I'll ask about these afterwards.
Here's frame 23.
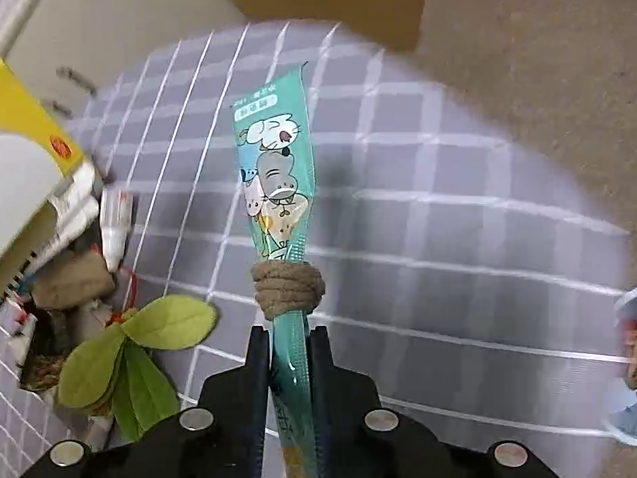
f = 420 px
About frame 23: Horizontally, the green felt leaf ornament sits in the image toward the left.
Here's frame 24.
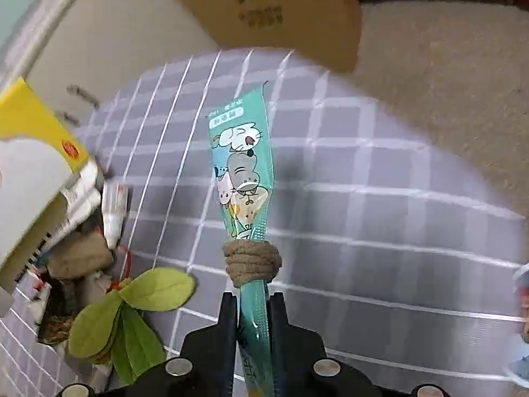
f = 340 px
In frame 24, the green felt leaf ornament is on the left.
